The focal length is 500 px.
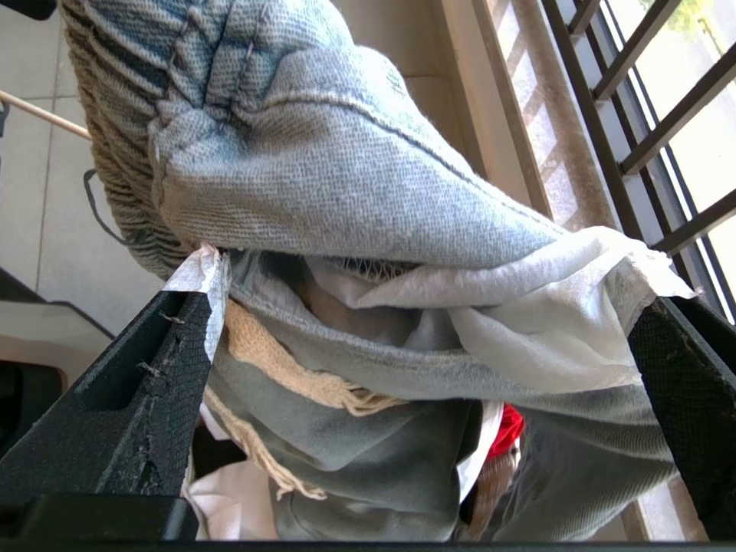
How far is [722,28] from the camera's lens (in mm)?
526

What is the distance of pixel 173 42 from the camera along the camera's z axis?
4.78 inches

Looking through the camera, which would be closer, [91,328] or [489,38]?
[91,328]

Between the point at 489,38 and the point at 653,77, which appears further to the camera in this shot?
the point at 489,38

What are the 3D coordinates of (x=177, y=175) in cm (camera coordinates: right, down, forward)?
(-4.5, -2.4, 11.9)

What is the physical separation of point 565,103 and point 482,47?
19.4cm

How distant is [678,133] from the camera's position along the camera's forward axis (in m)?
0.608

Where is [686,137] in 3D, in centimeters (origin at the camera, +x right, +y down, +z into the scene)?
(39.4, -17.1, 59.7)

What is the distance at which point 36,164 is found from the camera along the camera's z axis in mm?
1019

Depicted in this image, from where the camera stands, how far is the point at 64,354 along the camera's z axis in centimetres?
62.5

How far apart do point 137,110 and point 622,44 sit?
786 mm

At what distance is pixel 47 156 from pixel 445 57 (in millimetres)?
879

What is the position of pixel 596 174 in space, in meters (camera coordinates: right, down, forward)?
(0.342, -0.152, 0.731)

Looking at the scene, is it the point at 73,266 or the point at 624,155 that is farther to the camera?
the point at 73,266

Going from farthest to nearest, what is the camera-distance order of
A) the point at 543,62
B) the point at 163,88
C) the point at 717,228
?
the point at 543,62
the point at 717,228
the point at 163,88

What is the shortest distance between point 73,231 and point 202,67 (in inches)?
39.09

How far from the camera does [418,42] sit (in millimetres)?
1216

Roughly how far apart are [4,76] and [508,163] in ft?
3.553

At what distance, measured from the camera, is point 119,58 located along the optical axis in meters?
0.124

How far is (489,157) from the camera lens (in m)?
0.919

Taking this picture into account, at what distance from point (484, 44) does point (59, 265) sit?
0.878m

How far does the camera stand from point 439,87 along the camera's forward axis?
116.0 cm

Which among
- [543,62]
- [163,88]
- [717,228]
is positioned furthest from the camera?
[543,62]
